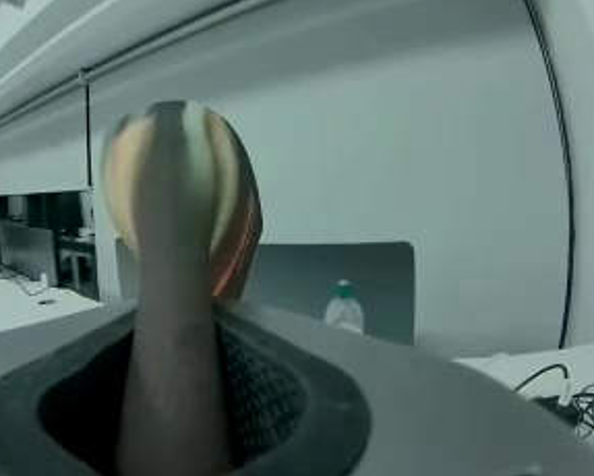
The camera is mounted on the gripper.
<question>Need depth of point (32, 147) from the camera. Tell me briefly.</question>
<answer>1416 mm or so.</answer>
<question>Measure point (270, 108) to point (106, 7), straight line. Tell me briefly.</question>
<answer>786 mm or so.</answer>
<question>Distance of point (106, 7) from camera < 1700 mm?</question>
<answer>yep</answer>
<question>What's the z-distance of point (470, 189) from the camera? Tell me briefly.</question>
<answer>About 835 mm from the camera.</answer>
